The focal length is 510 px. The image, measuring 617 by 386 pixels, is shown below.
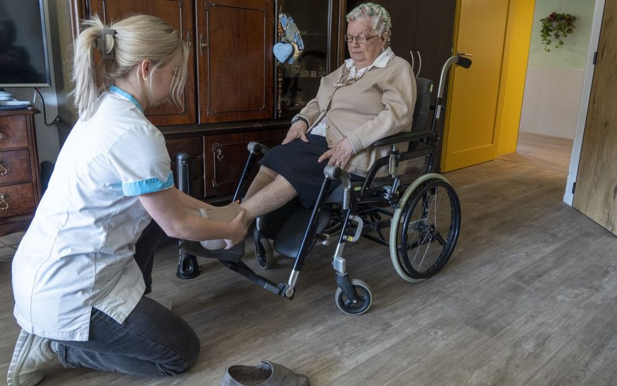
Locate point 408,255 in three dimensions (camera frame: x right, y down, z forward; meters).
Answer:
(0.51, 0.31, 2.55)

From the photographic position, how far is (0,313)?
6.28 ft

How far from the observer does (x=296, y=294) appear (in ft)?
7.06

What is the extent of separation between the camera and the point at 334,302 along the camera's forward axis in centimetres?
209

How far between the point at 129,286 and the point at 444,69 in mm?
1612

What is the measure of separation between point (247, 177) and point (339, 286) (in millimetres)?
641

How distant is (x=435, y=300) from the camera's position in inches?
84.3

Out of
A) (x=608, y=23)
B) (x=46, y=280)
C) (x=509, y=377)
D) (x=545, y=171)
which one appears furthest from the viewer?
(x=545, y=171)

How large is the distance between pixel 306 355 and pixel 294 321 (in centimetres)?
22

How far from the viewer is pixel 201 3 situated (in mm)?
2406

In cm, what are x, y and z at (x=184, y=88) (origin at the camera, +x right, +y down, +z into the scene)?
(-60, -51, 246)

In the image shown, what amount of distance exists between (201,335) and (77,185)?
76 cm

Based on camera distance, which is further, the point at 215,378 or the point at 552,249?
the point at 552,249

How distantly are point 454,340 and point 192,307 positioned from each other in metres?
1.01

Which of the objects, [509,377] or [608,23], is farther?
[608,23]

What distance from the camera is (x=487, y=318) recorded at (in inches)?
79.0

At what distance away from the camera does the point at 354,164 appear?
2100mm

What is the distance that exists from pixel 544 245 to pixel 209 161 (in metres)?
1.88

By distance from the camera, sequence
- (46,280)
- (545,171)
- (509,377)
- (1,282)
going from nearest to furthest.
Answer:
(46,280) < (509,377) < (1,282) < (545,171)

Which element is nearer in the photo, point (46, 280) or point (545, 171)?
point (46, 280)

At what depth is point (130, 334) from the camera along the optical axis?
144cm

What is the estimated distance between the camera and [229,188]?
2699mm

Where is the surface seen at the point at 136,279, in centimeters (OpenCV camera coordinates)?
(-52, 26, 152)
